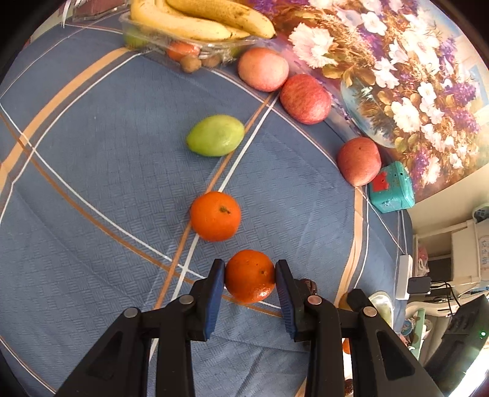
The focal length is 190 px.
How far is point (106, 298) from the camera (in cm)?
10.5
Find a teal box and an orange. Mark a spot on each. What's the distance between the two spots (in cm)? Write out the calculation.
Teal box: pixel (391, 192), depth: about 27.1 cm
Orange: pixel (250, 272), depth: about 10.8 cm
Gap in the image plane: about 27.5 cm
Depth gap = 27.1 - 10.8 = 16.3 cm
Total distance = sqrt(gap in the image plane^2 + depth gap^2) = sqrt(27.5^2 + 16.3^2) = 32.0 cm
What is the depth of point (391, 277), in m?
0.313
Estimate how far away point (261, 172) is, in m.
0.195
